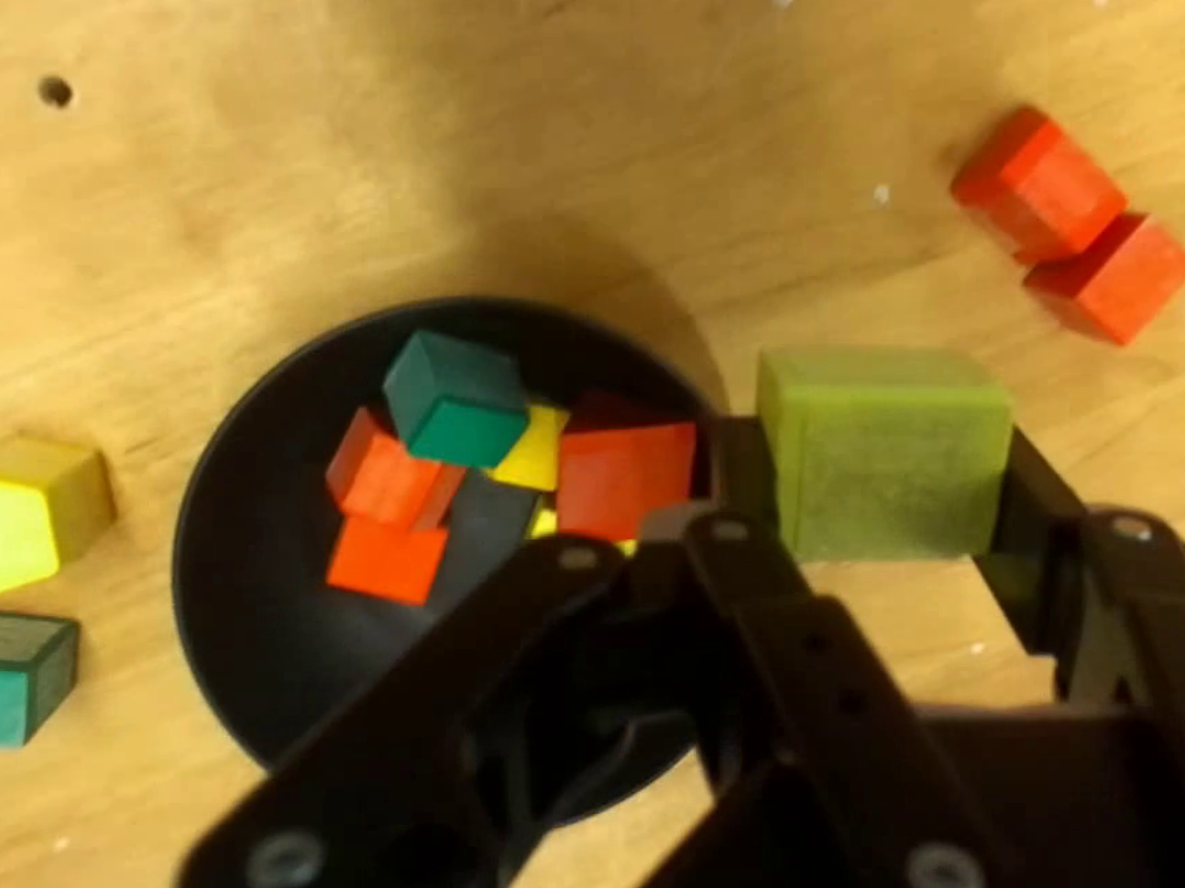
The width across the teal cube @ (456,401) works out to 4.5 centimeters.
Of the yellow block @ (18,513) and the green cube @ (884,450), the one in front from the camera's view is the green cube.
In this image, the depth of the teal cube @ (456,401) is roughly 28.3 centimeters.
